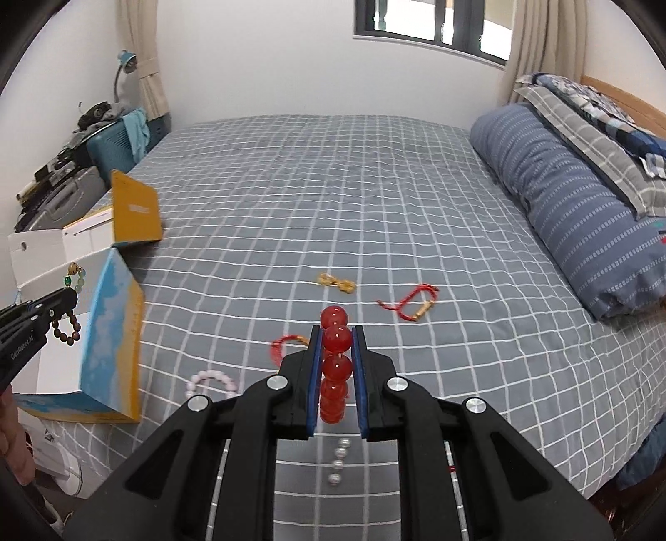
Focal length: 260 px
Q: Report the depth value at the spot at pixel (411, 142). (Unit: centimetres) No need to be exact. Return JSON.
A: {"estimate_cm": 84}
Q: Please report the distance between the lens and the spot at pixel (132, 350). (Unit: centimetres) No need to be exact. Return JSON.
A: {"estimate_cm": 26}
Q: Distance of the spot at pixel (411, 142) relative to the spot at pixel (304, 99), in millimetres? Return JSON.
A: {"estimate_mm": 519}
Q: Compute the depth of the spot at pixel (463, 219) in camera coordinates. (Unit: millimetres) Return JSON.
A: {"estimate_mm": 545}
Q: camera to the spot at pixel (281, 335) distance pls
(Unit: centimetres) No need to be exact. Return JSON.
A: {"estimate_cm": 32}
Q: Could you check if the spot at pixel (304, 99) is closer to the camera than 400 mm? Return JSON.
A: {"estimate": false}
